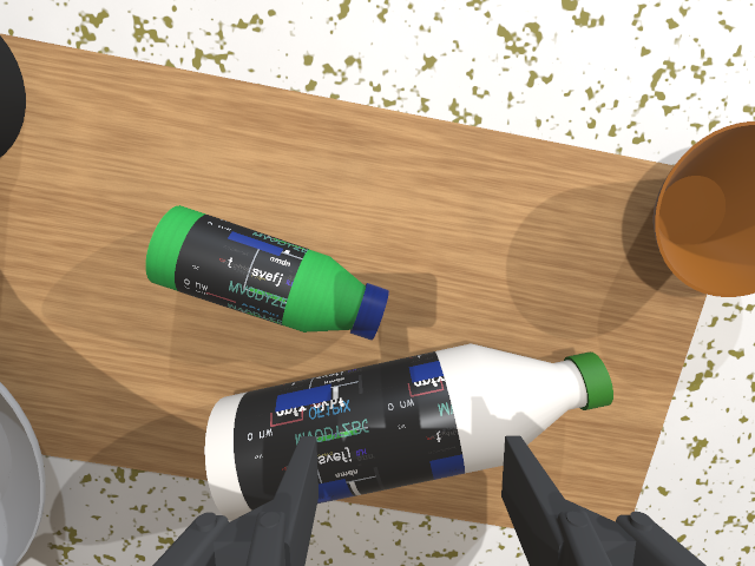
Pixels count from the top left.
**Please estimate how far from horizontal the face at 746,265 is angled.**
Approximately 58°

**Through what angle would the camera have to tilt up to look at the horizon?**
Approximately 79°

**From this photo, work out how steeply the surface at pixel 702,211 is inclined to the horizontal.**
Approximately 0°

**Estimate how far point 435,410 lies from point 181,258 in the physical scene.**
Approximately 0.147 m

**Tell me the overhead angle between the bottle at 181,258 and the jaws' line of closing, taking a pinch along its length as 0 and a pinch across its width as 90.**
Approximately 19°

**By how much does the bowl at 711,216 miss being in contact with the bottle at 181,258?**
Approximately 0.140 m

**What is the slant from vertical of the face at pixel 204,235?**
Approximately 48°

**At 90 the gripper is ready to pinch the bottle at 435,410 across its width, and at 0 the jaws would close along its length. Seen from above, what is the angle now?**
Approximately 12°

